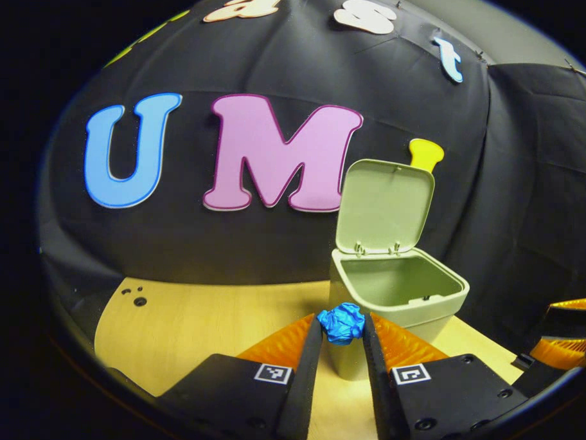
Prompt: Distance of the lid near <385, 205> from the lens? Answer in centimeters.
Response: 34.9 cm

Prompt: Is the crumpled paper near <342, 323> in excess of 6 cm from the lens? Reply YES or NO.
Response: YES

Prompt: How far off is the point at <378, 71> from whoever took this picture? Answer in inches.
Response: 14.6 in

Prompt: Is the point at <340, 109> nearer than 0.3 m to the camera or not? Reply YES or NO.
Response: NO

